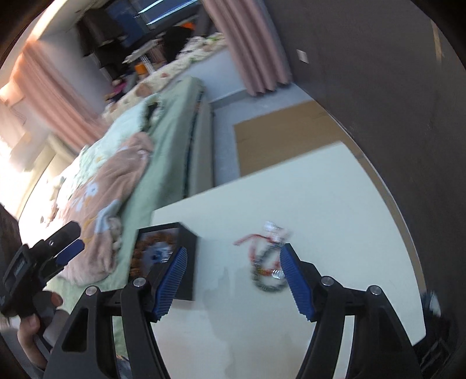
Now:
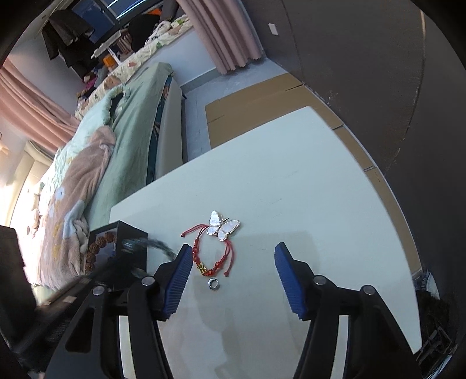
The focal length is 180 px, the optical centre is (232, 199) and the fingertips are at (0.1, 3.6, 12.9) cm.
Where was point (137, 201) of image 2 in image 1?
[183, 208]
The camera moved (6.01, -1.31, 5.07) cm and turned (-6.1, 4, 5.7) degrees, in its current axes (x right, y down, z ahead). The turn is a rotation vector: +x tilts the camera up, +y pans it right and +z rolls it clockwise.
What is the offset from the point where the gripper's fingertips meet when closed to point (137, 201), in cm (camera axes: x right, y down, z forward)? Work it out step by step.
In image 1: (183, 208)
Lens distortion: too large to triangulate
Depth by eye ≈ 30.9 cm
Right of the camera ≈ -18.3 cm
Down from the camera ≈ 0.2 cm
From the fingertips = (right, down, depth) - fingertips = (-18.3, 0.2, 30.9) - (0.1, 3.6, 12.9) = (-18.4, -3.4, 18.0) cm
If I closed now, would that point be between the fingertips? no
